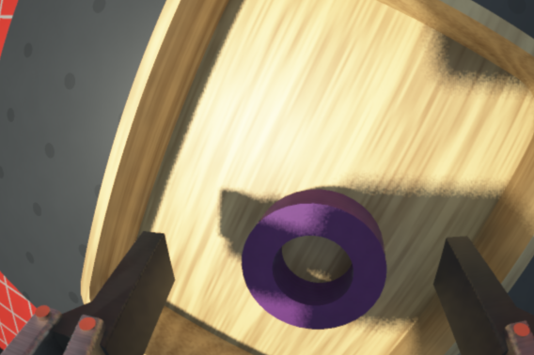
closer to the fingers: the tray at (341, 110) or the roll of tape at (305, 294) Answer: roll of tape
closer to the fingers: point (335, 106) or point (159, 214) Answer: point (335, 106)
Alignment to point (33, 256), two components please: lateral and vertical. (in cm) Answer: 18.4 left and 6.1 down
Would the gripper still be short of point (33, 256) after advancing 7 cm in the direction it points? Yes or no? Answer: No.
